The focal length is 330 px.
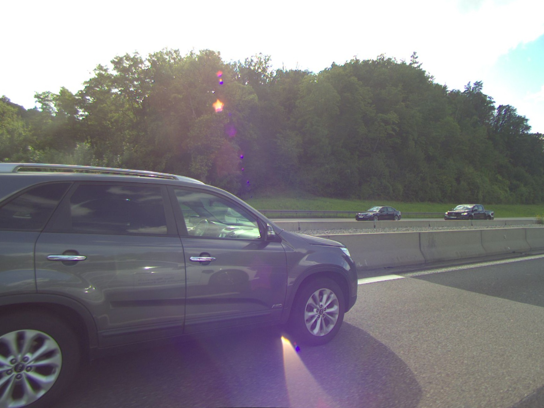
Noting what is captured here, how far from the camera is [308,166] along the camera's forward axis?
2455 inches

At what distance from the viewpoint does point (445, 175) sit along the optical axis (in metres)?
80.9

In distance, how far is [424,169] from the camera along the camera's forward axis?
3003 inches

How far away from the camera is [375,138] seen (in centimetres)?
7972

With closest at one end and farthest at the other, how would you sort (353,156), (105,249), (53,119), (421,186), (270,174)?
(105,249) < (53,119) < (270,174) < (353,156) < (421,186)

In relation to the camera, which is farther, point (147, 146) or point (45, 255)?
point (147, 146)

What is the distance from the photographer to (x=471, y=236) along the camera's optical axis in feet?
37.8

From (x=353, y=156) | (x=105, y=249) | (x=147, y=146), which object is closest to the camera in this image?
(x=105, y=249)

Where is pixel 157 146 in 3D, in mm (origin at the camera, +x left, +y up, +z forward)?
(15625, 7584, 44738)

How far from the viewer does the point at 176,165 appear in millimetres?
45506

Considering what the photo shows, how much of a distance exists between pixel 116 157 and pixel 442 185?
70368 mm

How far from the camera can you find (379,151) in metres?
72.1

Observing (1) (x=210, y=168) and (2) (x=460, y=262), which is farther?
(1) (x=210, y=168)

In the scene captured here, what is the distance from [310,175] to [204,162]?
74.4 feet

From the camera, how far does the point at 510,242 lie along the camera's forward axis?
13.0 meters

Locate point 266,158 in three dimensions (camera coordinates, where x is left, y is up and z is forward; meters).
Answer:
(1.12, 7.78, 59.62)

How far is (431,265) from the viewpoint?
28.9 feet

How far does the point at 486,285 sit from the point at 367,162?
6340cm

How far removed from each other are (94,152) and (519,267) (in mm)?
46209

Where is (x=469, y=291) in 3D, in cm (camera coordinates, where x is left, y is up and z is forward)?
(-355, -151, 622)

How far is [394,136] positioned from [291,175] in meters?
30.9

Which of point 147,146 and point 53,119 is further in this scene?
point 53,119

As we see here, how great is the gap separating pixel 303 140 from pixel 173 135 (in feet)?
100
